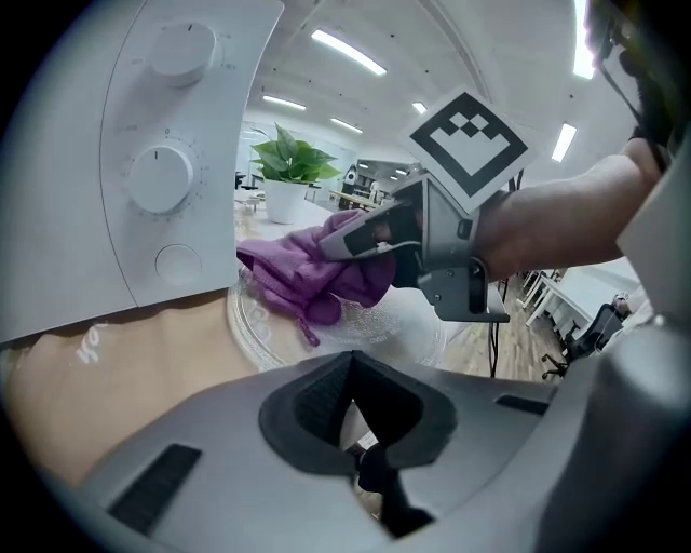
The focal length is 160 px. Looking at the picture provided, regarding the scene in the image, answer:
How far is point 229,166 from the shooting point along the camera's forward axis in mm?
85

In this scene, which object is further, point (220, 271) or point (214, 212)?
point (220, 271)

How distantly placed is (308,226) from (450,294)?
35.8 cm

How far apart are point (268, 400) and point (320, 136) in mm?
6117

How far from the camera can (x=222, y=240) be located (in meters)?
0.109

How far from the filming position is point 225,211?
9.9 cm

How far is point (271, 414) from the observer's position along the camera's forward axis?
0.150 feet

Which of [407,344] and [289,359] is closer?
[289,359]

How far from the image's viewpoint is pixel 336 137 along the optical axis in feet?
14.219

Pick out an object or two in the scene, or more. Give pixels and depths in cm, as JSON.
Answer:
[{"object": "plate", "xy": [271, 336], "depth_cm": 11.9}, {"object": "cloth", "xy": [308, 271], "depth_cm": 14.5}]

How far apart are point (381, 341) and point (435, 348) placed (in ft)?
0.205

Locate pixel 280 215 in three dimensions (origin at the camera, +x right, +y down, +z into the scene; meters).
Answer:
(-0.158, -0.136, 0.354)

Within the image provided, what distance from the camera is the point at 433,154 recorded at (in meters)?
0.075

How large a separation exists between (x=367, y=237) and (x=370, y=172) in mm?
5759

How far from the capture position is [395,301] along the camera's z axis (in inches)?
7.99

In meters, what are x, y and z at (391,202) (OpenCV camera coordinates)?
(0.031, -0.051, 0.110)

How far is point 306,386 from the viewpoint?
0.213 feet

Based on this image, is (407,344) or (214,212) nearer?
(214,212)
